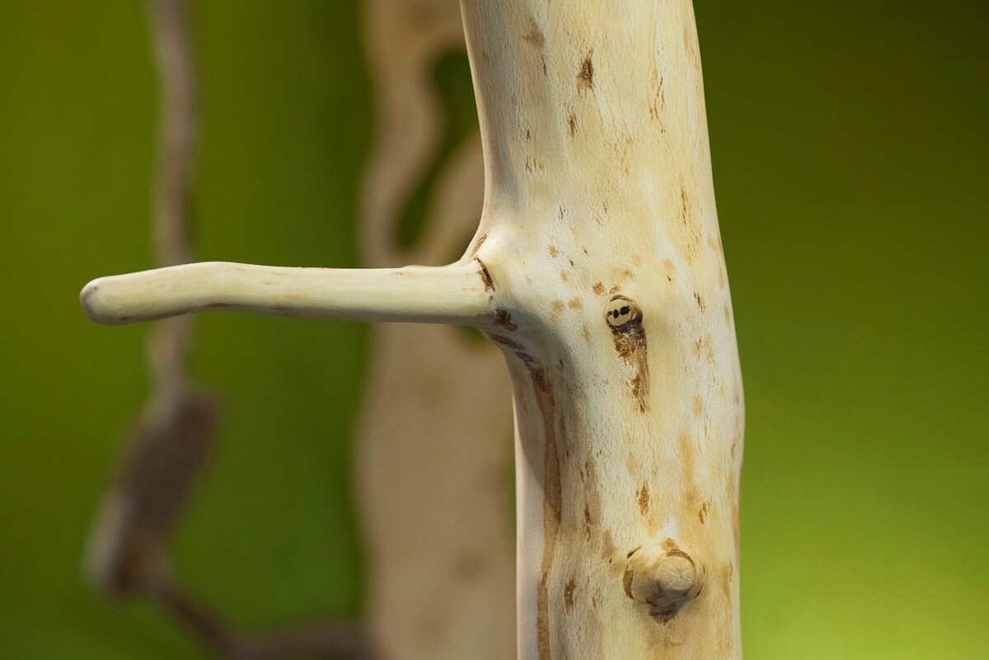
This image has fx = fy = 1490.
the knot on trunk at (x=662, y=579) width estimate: 26mm
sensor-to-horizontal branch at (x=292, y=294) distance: 506mm
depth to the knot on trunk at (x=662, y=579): 528mm
